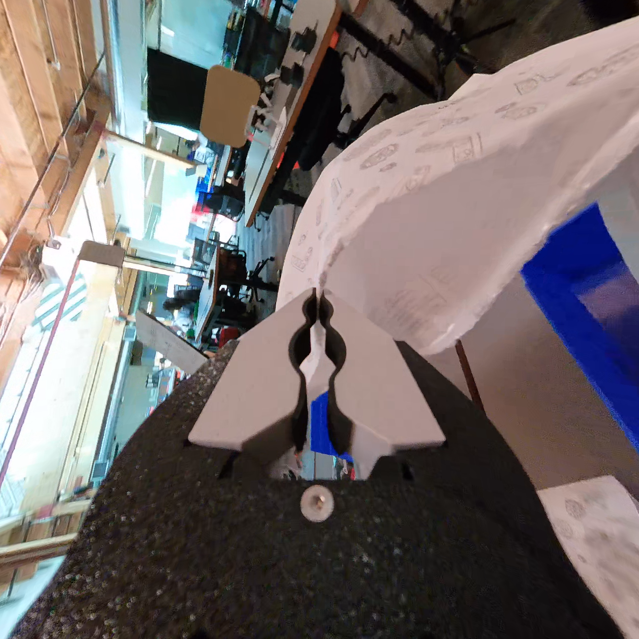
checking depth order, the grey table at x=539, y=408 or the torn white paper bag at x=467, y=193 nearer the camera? torn white paper bag
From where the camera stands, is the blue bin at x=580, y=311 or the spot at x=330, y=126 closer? blue bin at x=580, y=311
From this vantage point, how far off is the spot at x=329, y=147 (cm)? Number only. 267.5
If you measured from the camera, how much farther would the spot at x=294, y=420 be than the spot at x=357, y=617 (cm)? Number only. 3.2
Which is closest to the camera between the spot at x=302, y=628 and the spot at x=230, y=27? spot at x=302, y=628
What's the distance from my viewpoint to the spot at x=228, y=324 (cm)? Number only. 388.6
